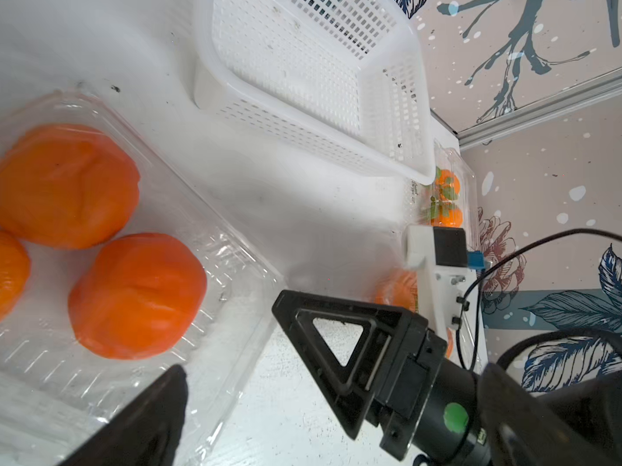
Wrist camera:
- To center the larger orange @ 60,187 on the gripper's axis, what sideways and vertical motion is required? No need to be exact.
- To center the larger orange @ 60,187 on the tool axis, the gripper moves 149 millimeters to the left and 25 millimeters up.
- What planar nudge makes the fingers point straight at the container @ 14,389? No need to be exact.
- Slide 192 millimeters to the left and 83 millimeters down.
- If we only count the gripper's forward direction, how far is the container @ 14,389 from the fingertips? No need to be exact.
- About 51 millimeters along the axis.
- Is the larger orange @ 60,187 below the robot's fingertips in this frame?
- No.
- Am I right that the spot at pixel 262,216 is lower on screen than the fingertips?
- No.
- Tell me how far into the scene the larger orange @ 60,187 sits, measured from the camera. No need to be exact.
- The camera is 162 millimeters from the larger orange @ 60,187.
